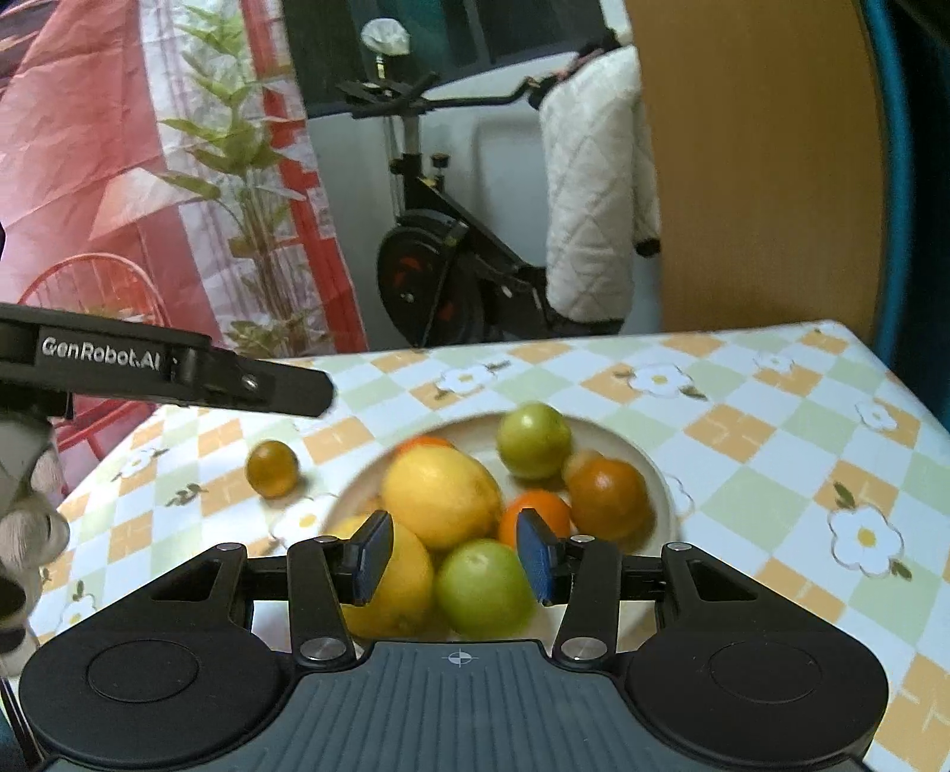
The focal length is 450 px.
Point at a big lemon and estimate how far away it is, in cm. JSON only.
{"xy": [437, 492], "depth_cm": 21.5}
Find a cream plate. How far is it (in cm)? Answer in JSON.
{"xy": [473, 435], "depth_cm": 31.0}
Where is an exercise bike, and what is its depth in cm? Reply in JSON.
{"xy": [453, 285], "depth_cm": 125.0}
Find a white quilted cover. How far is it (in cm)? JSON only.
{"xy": [595, 129], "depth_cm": 58.3}
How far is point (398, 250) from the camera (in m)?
1.317
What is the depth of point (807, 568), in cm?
17.0
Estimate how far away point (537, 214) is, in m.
1.266
